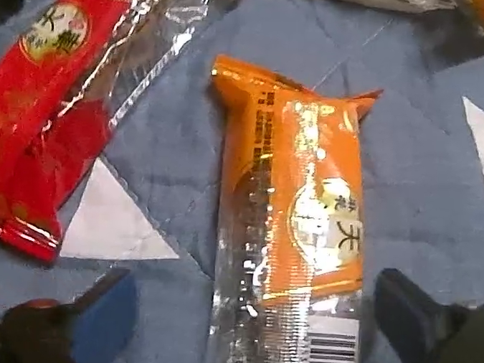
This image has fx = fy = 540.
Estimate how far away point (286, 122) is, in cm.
16.4
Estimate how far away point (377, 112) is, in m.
0.197
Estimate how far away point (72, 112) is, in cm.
16.5
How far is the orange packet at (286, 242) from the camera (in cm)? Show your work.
Physical size ≈ 4.4 cm
Endpoints: (215, 241), (362, 245)
Apparent size = √((362 - 215)² + (245 - 241)²) = 147 px
Depth = focal length × physical size / apparent size = 540 × 4.4 / 147 = 16.2 cm
